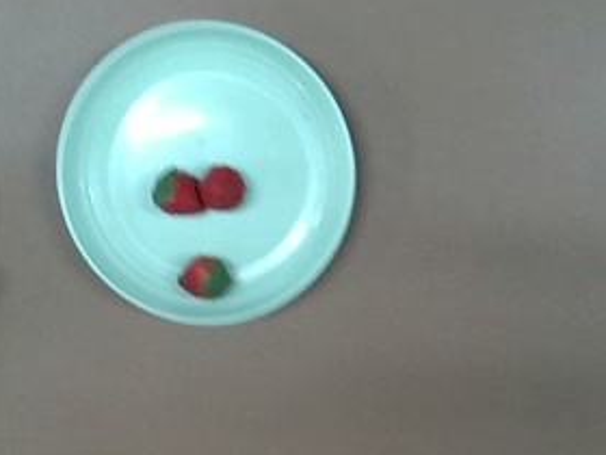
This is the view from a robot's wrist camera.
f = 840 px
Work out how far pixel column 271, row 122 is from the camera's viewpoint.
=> 58.2 cm
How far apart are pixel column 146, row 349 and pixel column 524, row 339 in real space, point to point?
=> 27.3 cm
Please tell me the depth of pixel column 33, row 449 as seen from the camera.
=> 60.6 cm
